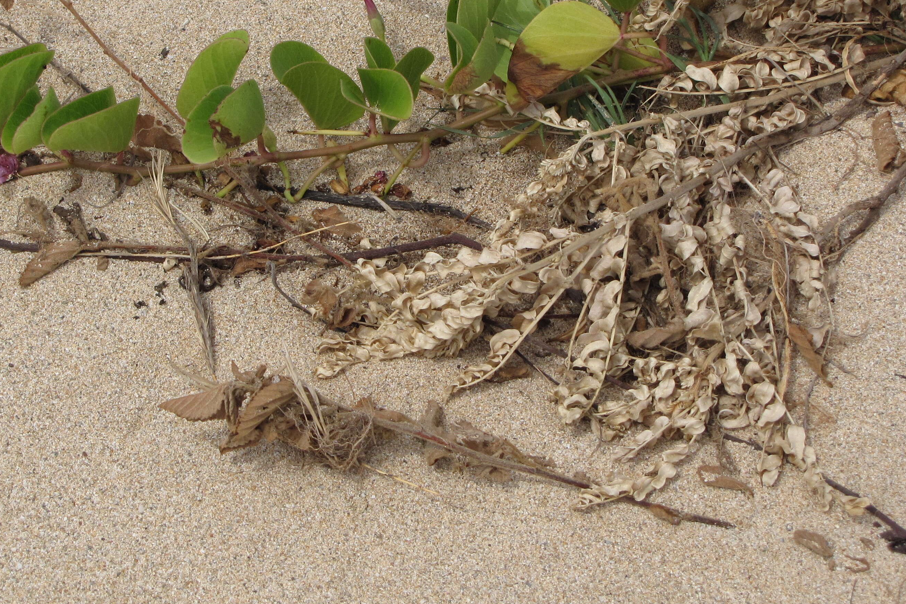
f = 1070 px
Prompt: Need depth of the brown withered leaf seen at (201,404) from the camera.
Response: Approx. 0.562m

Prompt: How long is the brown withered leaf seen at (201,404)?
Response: Approx. 0.037m

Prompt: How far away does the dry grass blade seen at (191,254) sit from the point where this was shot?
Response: Approx. 0.635m

